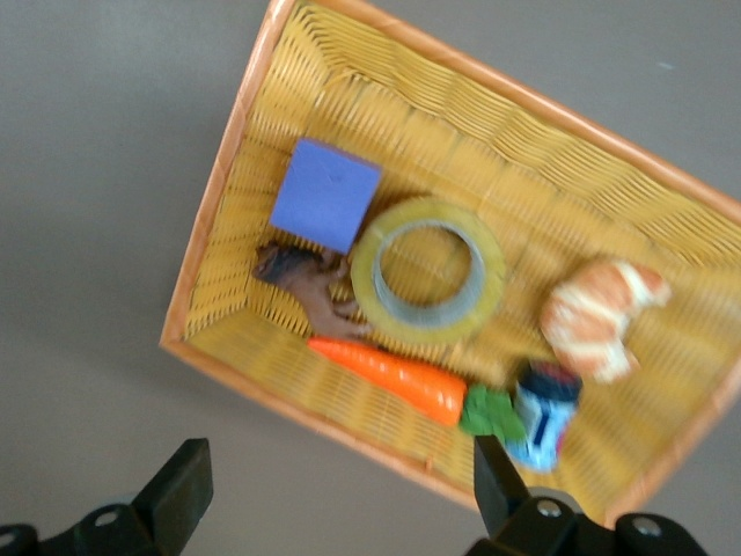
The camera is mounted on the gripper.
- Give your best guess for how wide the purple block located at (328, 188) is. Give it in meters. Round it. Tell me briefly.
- Approximately 0.06 m.
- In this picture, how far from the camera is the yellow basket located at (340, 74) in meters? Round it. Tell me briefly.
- Approximately 0.33 m.
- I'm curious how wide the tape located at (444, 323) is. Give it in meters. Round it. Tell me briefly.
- Maybe 0.11 m.
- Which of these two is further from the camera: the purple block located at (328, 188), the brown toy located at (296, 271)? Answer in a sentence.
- The brown toy is more distant.
